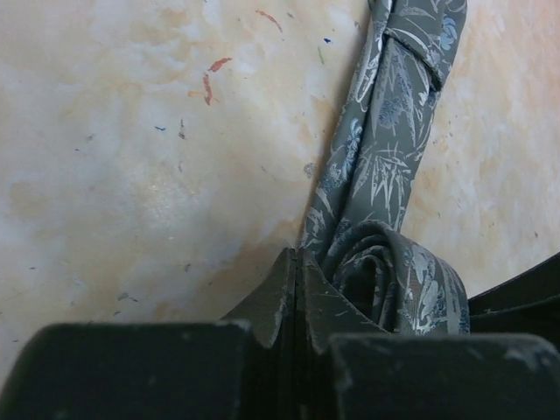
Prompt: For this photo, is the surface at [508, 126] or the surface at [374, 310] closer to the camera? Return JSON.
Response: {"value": "surface at [374, 310]"}

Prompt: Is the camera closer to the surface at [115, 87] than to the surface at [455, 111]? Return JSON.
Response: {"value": true}

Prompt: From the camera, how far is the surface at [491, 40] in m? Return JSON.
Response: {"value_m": 0.280}

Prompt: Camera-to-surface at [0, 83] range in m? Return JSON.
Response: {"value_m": 0.104}

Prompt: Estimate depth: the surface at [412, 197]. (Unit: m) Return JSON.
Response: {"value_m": 0.207}

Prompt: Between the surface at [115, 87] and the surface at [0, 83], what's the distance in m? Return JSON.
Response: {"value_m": 0.029}

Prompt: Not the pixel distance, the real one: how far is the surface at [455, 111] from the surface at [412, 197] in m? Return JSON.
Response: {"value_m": 0.078}

